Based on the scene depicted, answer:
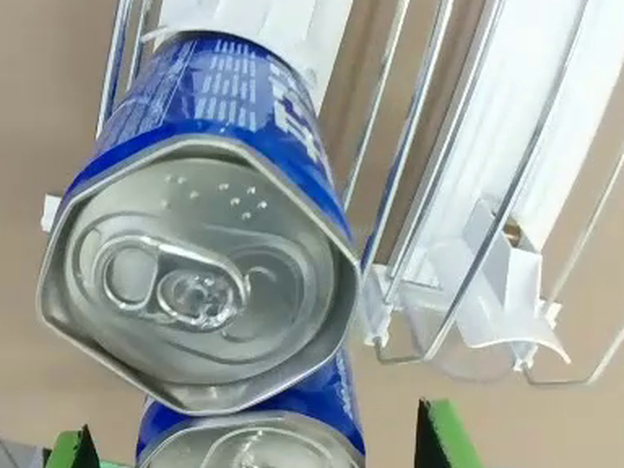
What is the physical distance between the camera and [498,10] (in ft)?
0.66

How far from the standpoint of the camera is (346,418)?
11.9 cm

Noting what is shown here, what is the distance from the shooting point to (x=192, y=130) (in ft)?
0.27

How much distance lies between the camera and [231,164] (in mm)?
84

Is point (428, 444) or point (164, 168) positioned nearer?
point (164, 168)

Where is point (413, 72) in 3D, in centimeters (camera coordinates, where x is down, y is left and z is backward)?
(-6.2, -4.0, -21.7)

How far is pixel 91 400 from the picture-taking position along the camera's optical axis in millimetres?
288

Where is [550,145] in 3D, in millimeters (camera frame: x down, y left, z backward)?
(-37, -100, -231)

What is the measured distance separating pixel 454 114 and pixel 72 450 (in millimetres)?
180

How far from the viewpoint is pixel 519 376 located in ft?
1.00

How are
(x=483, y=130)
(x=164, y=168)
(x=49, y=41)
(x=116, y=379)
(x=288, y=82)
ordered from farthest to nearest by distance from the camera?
(x=116, y=379) → (x=483, y=130) → (x=49, y=41) → (x=288, y=82) → (x=164, y=168)

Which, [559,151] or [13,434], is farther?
[13,434]

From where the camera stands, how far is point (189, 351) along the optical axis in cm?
9.9

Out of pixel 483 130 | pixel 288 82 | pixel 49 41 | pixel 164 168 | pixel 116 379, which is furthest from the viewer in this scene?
pixel 116 379

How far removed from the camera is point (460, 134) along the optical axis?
0.23 meters

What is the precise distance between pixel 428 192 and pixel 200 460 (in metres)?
0.16

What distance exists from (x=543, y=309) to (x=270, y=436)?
0.21m

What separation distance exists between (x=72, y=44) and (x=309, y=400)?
0.529 feet

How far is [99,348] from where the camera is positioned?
95 mm

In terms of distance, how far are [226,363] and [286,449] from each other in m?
0.03

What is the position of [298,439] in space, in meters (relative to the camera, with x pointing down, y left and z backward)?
(0.041, 0.002, -0.113)

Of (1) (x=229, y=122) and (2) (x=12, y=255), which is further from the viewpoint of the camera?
(2) (x=12, y=255)

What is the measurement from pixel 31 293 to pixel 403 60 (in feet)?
0.63
